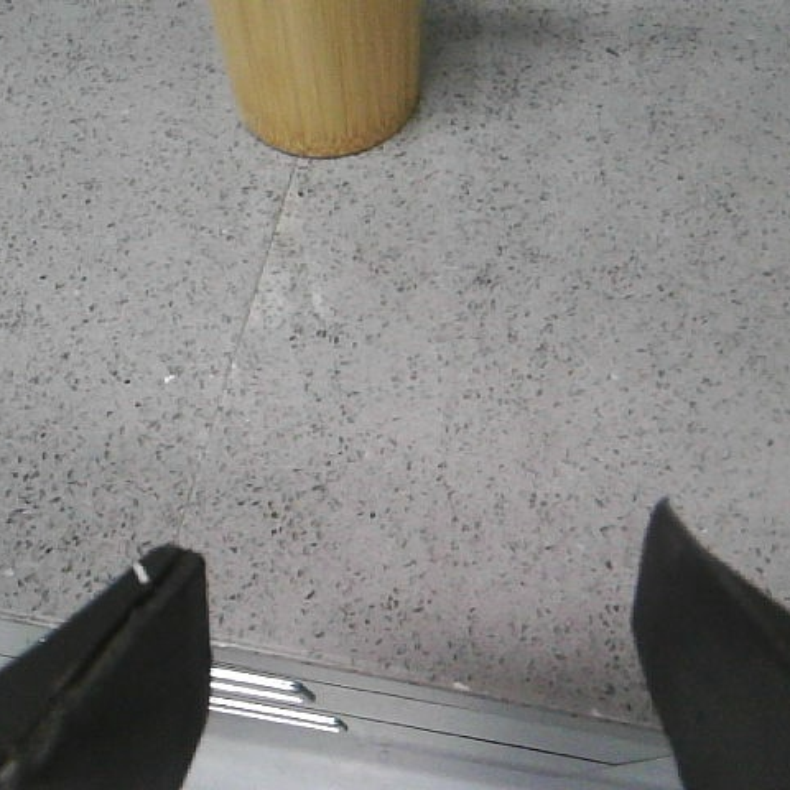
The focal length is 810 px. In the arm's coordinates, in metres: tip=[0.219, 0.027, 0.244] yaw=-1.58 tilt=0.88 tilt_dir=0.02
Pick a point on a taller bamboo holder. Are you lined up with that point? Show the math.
Taller bamboo holder: pixel (325, 69)
Spot straight below the gripper: (441, 721)
Gap right in the picture ≈ -0.033 m
Gap up in the picture ≈ 0.213 m
Picture right, in the arm's axes = (cos(yaw), sin(yaw)) = (cos(-1.58), sin(-1.58)) = (-0.009, -1.000)
Picture up, in the arm's axes = (-sin(yaw), cos(yaw)) = (1.000, -0.009)
Move = gap right × picture right + gap up × picture up = -0.033 × (-0.009, -1.000) + 0.213 × (1.000, -0.009) = (0.213, 0.031) m
Goal = tip + move = (0.219, 0.027) + (0.213, 0.031) = (0.432, 0.058) m
Length of the move = √(0.213² + 0.031²) = 0.215 m
Lined up (within 0.02 m)? 0.215 ≥ 0.02, so no
